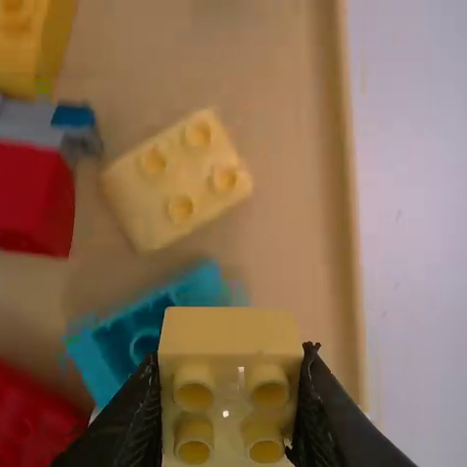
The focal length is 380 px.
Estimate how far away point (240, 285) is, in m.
0.151
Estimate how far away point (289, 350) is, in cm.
8.6
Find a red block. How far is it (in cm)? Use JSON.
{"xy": [6, 197], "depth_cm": 11.6}
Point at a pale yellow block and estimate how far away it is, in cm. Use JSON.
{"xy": [168, 187], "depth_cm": 12.8}
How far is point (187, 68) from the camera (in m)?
0.142
